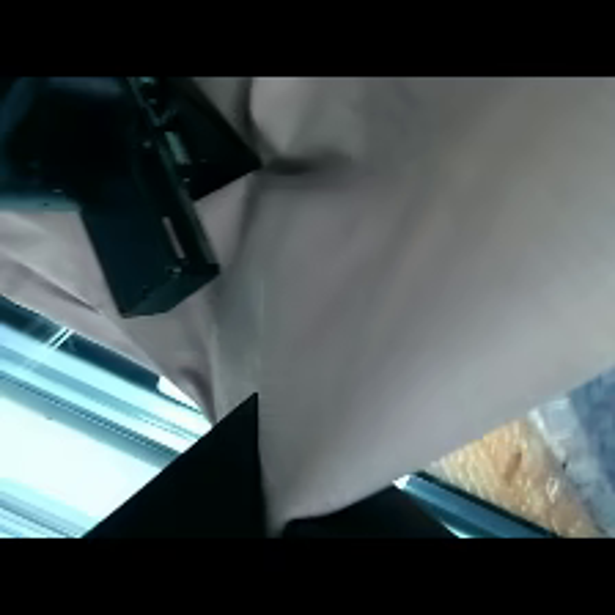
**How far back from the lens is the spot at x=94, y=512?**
43.1 centimetres

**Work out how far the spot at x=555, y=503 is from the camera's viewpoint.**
38.5 centimetres

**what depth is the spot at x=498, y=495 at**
38.9 centimetres

